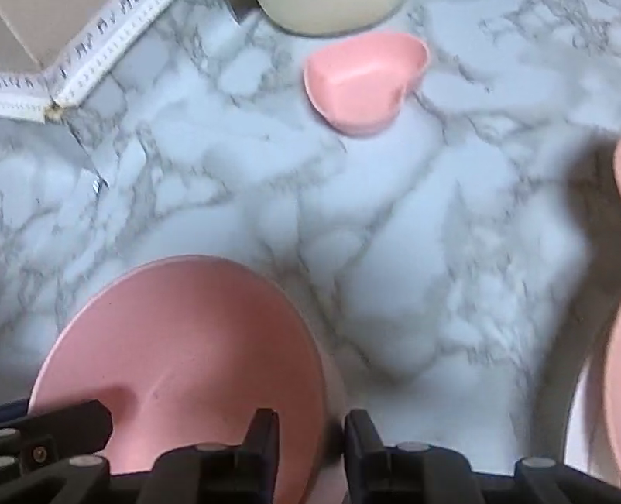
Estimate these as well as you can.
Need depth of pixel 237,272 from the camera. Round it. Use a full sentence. Measured from the camera, pixel 237,272 is 17 cm away.
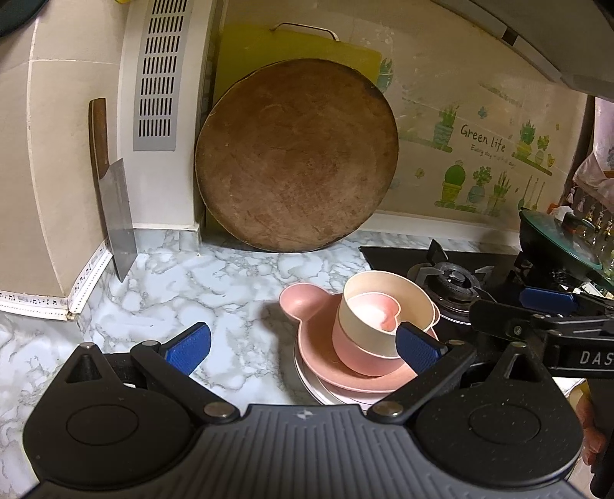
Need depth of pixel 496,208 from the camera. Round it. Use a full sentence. Measured from the camera, pixel 496,208 is 81 cm away.
